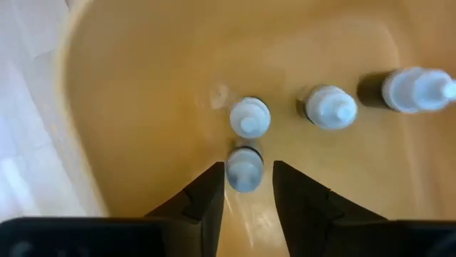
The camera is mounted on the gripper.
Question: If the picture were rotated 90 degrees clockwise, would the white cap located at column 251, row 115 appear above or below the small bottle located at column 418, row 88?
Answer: above

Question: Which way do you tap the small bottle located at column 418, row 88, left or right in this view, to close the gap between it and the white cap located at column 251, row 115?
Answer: left

